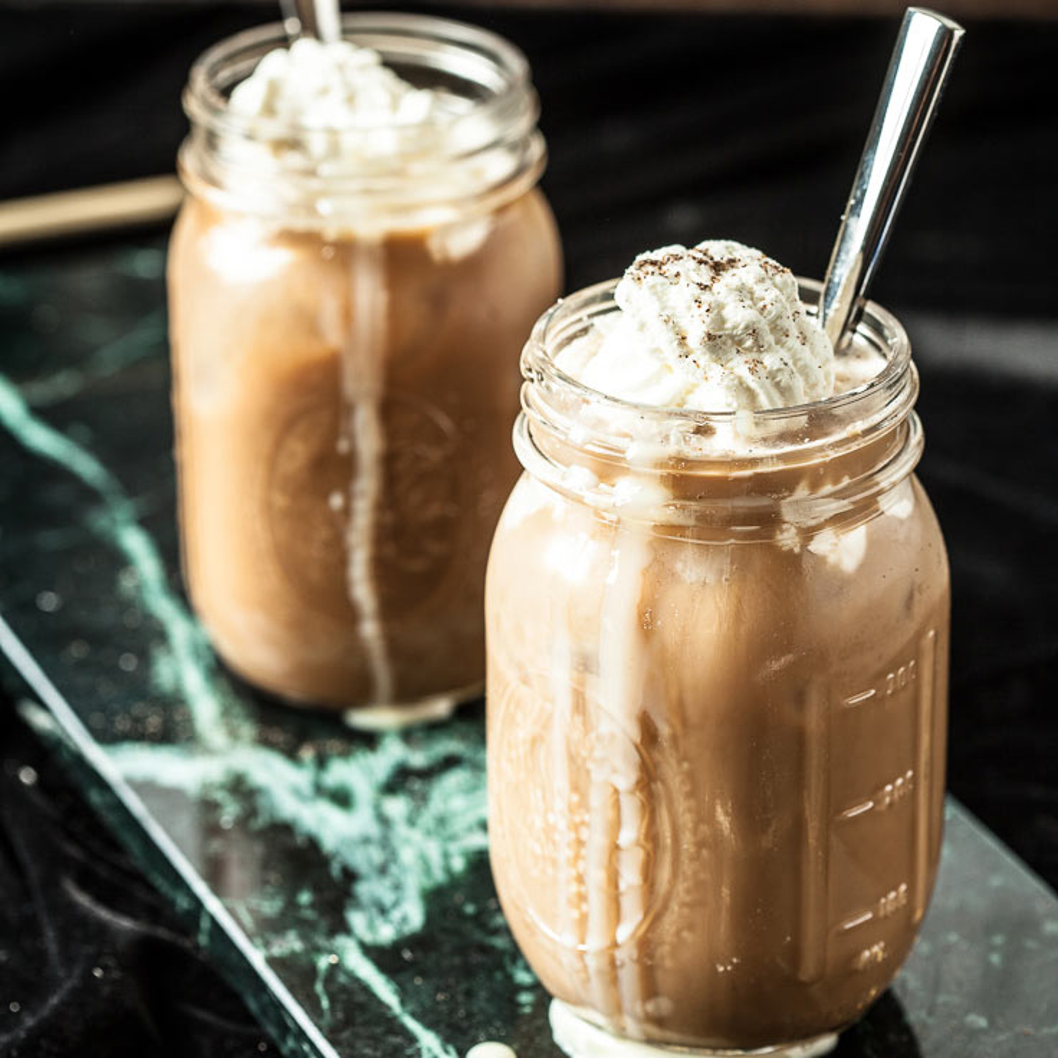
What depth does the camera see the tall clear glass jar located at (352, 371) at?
Somewhere near 58.5 cm.
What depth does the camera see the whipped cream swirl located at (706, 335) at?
Somewhere near 46.6 cm.
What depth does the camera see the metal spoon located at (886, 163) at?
Somewhere near 47.0 cm.
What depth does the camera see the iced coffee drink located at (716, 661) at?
Somewhere near 46.7 cm.
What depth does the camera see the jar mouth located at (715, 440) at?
Somewhere near 46.2 cm.
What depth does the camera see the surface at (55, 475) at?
Somewhere near 74.6 cm.
